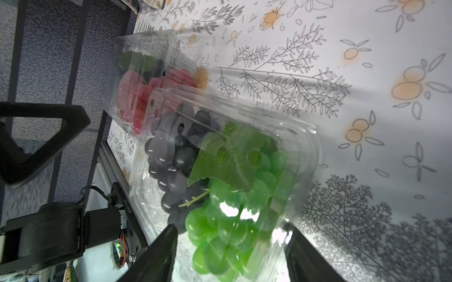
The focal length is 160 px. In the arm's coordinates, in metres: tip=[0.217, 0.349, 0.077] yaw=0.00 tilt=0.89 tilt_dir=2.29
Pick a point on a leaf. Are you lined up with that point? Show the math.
Leaf: pixel (374, 141)
Spot straight below the gripper: (273, 211)
Offset right in the image ≈ 0.074 m
Offset up in the image ≈ 0.053 m
Image right, in the arm's axes = (cos(yaw), sin(yaw)) = (cos(0.00), sin(0.00)) = (1.000, 0.000)
Image up, in the arm's axes = (-sin(yaw), cos(yaw)) = (0.000, 1.000)
Move = offset right × image right + offset up × image up = 0.074 × (1.000, 0.000) + 0.053 × (0.000, 1.000) = (0.074, 0.053) m
New position = tip + move = (0.217, 0.349) + (0.074, 0.053) = (0.291, 0.402) m
Length of the move = √(0.074² + 0.053²) = 0.091 m
Lined up (within 0.02 m)? 0.091 ≥ 0.02, so no
